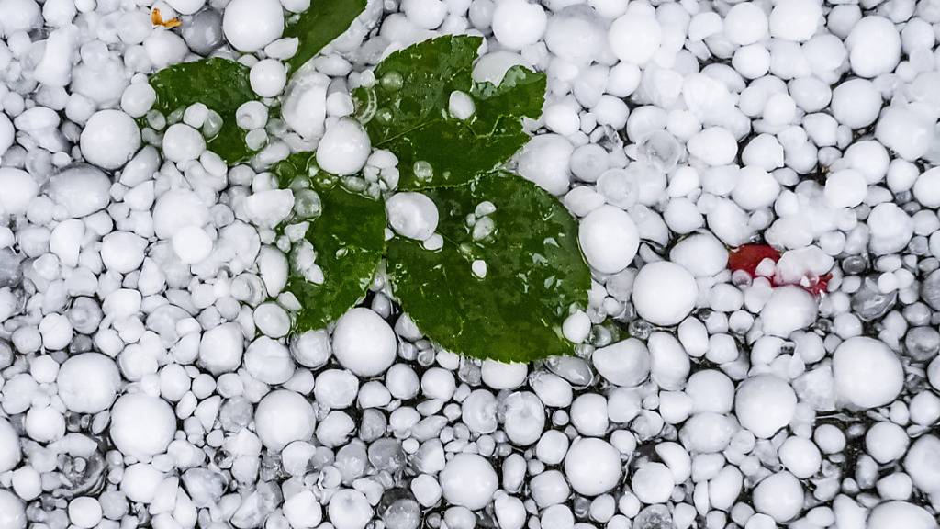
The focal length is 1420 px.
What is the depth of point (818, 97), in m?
0.29
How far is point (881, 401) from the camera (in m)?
0.28
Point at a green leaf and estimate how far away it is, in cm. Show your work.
Location: (508, 281)
Edges: (395, 289), (581, 257)
Span in pixels = sqrt((581 - 395)**2 + (289 - 257)**2) = 189 px
Physical span ~ 3.7 cm
Distance from the camera = focal length * physical span / span in pixels = 1420 * 3.7 / 189 = 27.8 cm
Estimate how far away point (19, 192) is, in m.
0.28
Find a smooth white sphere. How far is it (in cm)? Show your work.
Location: (867, 373)
Edges: (838, 345), (893, 399)
Span in pixels = sqrt((893 - 838)**2 + (399 - 345)**2) = 77 px
Physical span ~ 1.5 cm
Distance from the camera = focal length * physical span / span in pixels = 1420 * 1.5 / 77 = 27.7 cm
